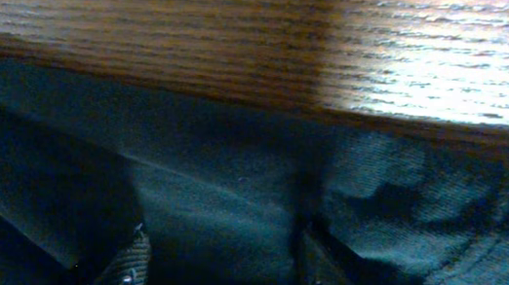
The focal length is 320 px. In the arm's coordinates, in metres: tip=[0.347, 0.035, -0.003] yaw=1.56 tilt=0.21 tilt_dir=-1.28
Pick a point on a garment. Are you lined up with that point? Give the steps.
Garment: at (71, 146)
Where the gripper would land: (224, 232)
Error right in the image ≈ -0.048 m
Error up in the image ≈ 0.024 m
Image right, in the arm's axes = (cos(yaw), sin(yaw)) = (cos(1.56), sin(1.56)) = (0.011, 1.000)
Image up, in the arm's axes = (-sin(yaw), cos(yaw)) = (-1.000, 0.011)
Move = error right × image right + error up × image up = -0.048 × (0.011, 1.000) + 0.024 × (-1.000, 0.011) = (-0.025, -0.048) m
Goal = tip + move = (0.347, 0.035) + (-0.025, -0.048) = (0.322, -0.013) m
Distance to move = √((-0.025)² + (-0.048)²) = 0.054 m
Lined up (within 0.02 m)? 0.054 ≥ 0.02, so no
